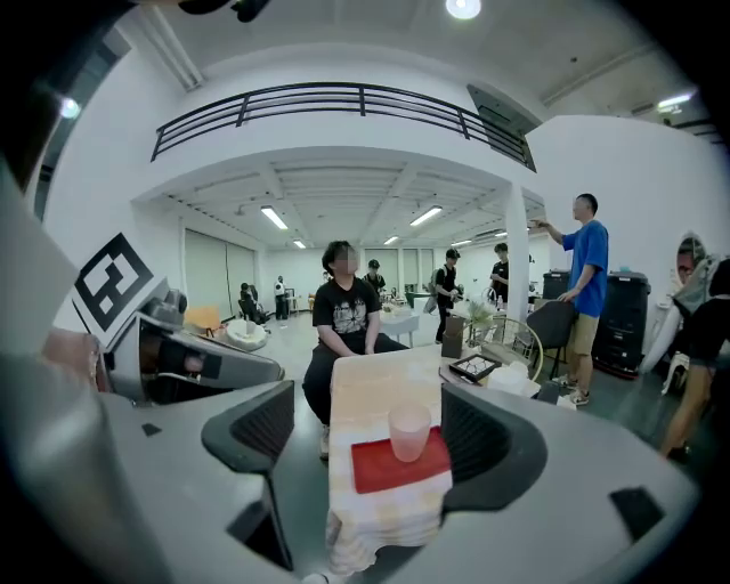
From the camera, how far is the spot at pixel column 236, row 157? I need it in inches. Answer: 48.1 inches
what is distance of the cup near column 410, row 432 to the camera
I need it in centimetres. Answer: 23.4 centimetres
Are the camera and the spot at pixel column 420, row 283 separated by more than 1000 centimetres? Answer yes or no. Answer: No
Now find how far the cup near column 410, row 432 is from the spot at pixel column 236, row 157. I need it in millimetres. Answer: 2366 millimetres
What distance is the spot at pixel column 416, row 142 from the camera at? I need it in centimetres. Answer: 150.8 centimetres
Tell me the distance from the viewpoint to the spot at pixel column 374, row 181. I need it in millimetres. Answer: 2476 millimetres
